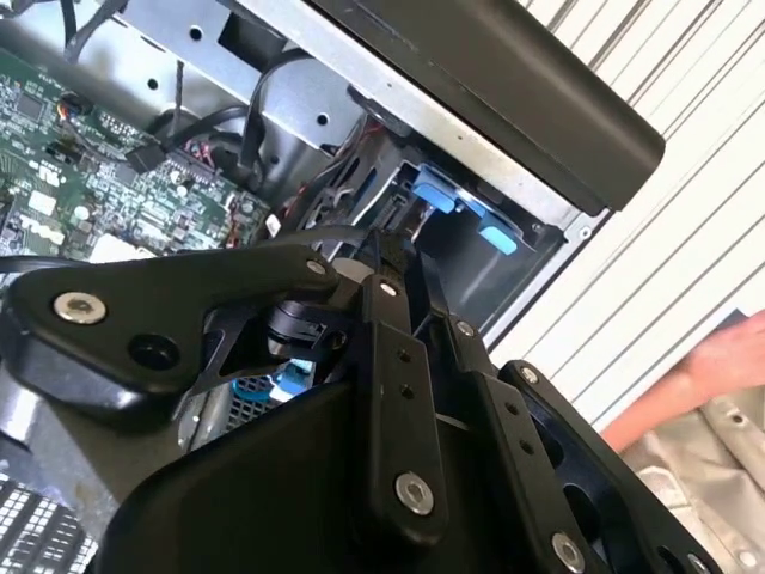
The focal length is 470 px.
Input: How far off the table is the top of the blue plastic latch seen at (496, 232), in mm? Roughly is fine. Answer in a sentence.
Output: It reaches 157 millimeters.
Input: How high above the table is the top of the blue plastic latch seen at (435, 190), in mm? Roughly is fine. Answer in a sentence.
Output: It reaches 155 millimeters.
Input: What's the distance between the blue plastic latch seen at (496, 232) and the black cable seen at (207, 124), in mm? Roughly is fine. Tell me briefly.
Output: 190 millimeters or so.
